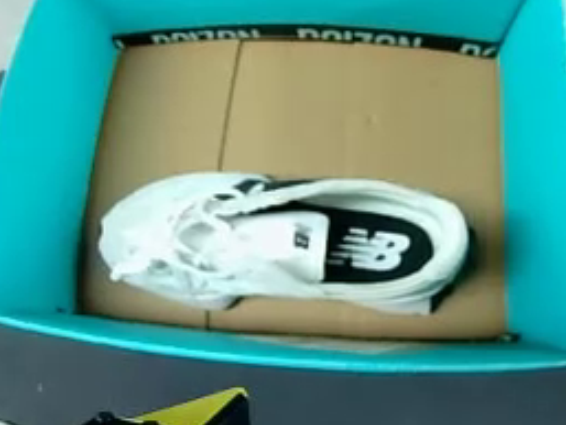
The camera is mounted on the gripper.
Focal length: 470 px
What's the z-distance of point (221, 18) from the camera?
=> about 40.9 centimeters
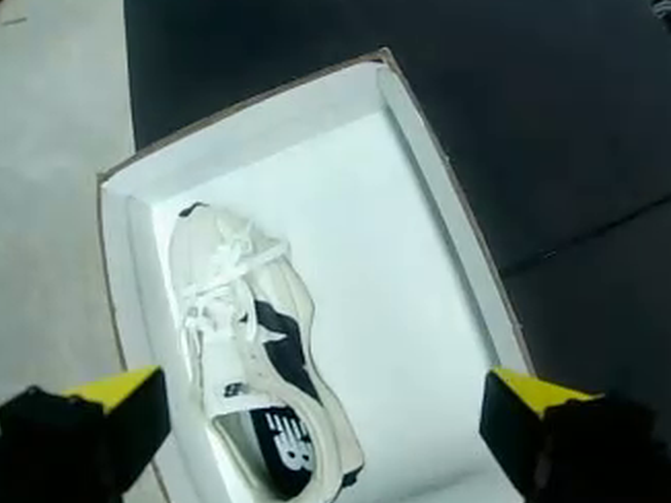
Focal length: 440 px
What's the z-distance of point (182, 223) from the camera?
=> about 38.5 centimeters
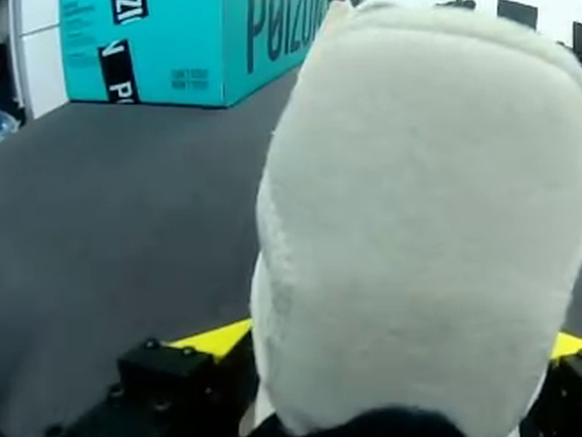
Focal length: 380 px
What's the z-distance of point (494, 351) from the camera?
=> about 5.0 centimeters
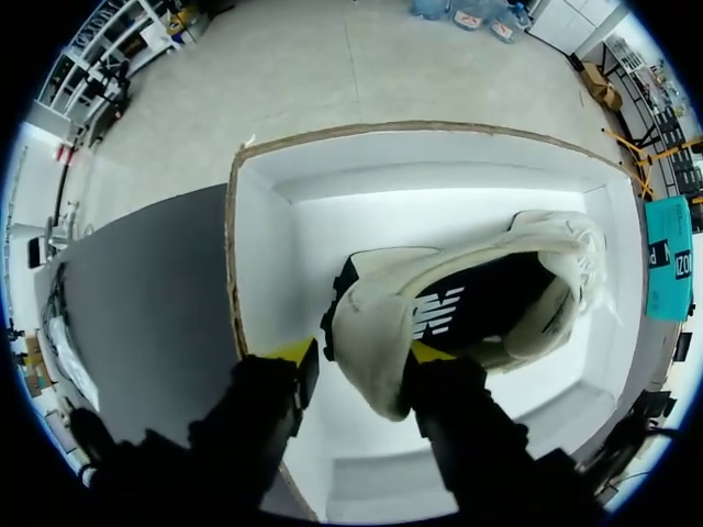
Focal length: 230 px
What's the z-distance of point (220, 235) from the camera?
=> about 19.5 centimeters
